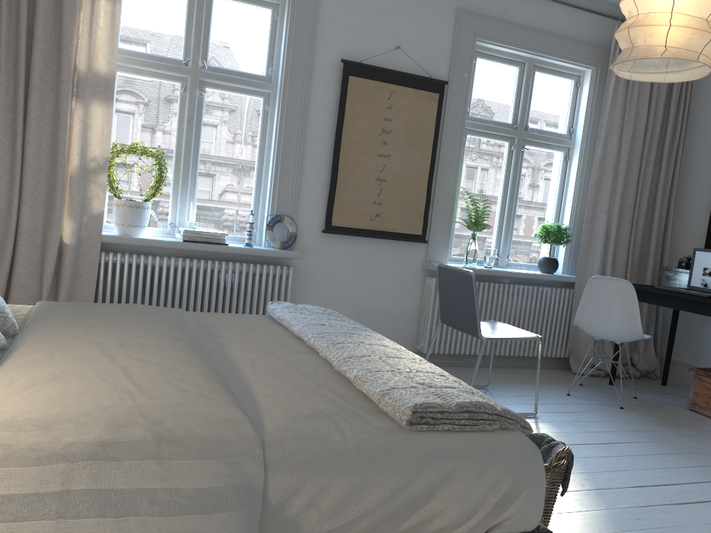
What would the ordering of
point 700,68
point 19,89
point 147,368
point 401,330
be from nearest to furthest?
point 147,368, point 700,68, point 19,89, point 401,330

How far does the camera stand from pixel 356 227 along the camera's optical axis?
419 centimetres

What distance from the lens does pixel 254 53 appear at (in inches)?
156

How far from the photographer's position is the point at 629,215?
15.5 feet

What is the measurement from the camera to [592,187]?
4.62m

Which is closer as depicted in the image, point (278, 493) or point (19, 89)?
point (278, 493)

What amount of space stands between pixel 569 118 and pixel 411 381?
3.87 meters

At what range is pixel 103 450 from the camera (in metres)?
1.13

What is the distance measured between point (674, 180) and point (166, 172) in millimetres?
3825

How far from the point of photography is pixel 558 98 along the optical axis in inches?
190

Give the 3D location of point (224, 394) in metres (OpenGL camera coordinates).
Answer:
(-0.30, -0.27, -1.42)

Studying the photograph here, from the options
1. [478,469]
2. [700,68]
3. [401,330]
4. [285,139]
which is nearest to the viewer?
[478,469]

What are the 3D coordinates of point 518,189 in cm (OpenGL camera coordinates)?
(126, 68, -477)

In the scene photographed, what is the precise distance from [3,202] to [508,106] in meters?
3.45

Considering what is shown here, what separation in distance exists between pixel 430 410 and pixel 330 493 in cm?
32

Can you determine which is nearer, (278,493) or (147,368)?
(278,493)

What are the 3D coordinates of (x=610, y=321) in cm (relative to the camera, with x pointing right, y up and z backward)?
(163, -28, -393)

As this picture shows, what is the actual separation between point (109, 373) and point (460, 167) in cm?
358

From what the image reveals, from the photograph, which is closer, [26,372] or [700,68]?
[26,372]

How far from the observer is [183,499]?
3.70ft

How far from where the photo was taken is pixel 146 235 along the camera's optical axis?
382 cm

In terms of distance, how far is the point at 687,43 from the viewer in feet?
6.06

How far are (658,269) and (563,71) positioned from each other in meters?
1.73
